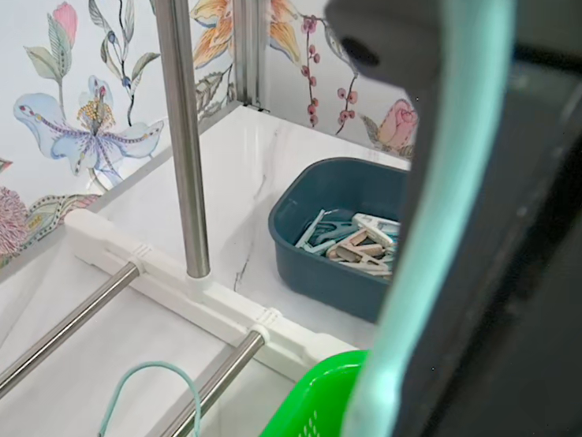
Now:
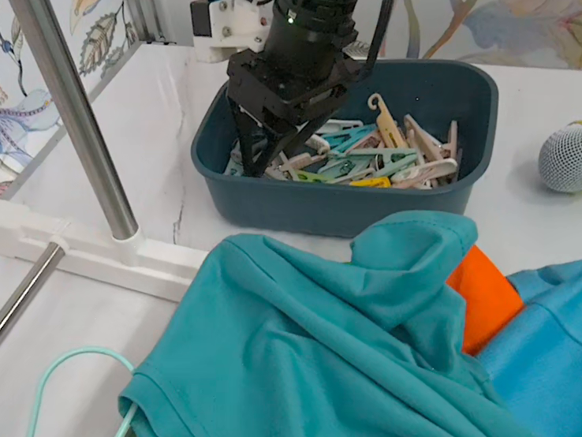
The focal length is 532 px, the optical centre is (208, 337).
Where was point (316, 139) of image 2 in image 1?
[378, 233]
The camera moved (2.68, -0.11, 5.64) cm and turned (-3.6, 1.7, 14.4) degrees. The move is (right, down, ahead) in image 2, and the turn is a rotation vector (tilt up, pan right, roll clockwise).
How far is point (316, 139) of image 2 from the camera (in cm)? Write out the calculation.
In image 1: (378, 233)
Lens distortion: small, but non-square pixels can throw off triangulation
Estimated depth ≈ 52.3 cm
